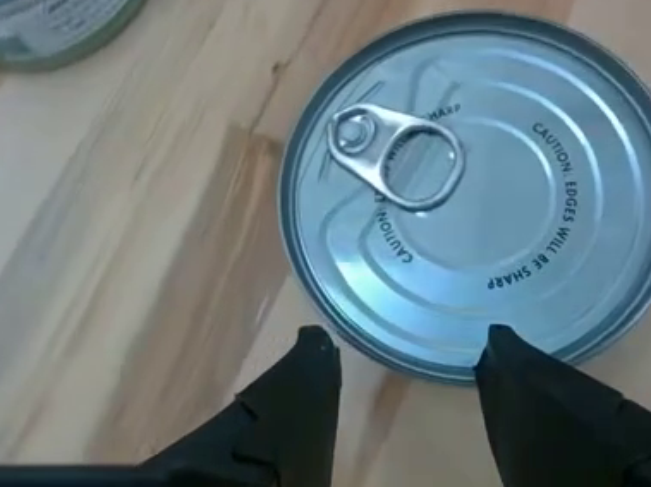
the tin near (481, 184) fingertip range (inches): 1.7
